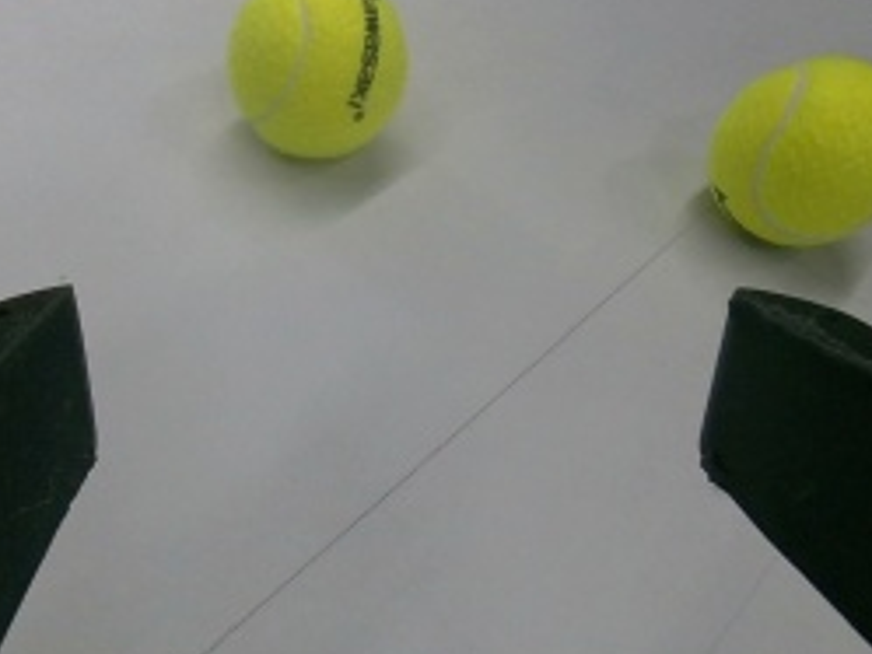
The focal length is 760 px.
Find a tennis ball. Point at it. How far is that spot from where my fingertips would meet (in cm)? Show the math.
Where the fingertips would meet: at (383, 362), depth ≈ 10.8 cm
Tennis ball: at (817, 141), depth ≈ 25.4 cm
Ahead = object depth − fingertip depth = 25.4 − 10.8 = 14.6 cm
Right of the fingertips ≈ 15.3 cm
Down from the fingertips ≈ -8.1 cm
Distance = √(ahead² + right² + down²) = √(14.6² + 15.3² + (-8.1)²) = 22.6 cm
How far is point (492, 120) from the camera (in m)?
0.33
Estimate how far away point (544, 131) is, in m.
0.33
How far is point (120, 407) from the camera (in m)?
0.23
